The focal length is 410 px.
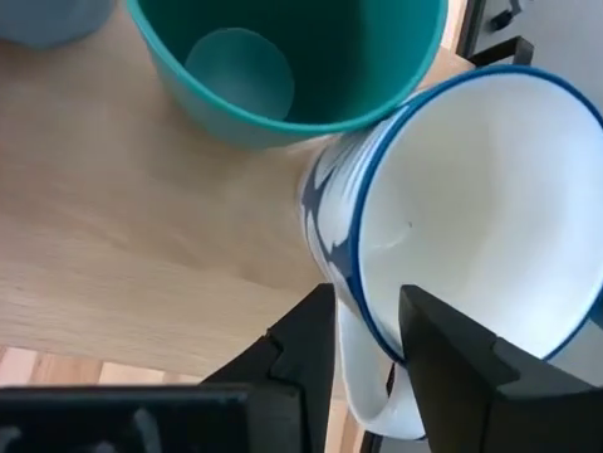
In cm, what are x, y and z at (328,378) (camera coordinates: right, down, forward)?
(0.6, 3.2, 8.5)

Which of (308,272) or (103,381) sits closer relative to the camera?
(308,272)

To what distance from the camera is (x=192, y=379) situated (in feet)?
0.712

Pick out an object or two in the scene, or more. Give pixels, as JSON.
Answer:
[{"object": "green cup", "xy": [290, 63]}, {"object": "mug", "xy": [493, 227]}]

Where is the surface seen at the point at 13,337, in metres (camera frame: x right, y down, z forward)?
(-0.132, 0.051, 0.195)

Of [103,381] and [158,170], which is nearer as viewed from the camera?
[158,170]

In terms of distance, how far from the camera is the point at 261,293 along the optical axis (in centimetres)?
23.0

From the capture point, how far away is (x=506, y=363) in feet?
0.202

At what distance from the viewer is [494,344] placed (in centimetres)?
6.8

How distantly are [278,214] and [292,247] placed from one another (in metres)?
0.020

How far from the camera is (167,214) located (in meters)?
0.217

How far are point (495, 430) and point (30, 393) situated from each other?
56 millimetres

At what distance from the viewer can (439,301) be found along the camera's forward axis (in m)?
0.091

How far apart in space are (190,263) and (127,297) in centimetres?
3.4

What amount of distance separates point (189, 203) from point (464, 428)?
7.24 inches

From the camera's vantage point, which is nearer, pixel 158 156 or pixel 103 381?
pixel 158 156

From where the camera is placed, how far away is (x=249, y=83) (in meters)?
0.219

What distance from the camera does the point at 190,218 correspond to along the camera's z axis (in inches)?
8.70
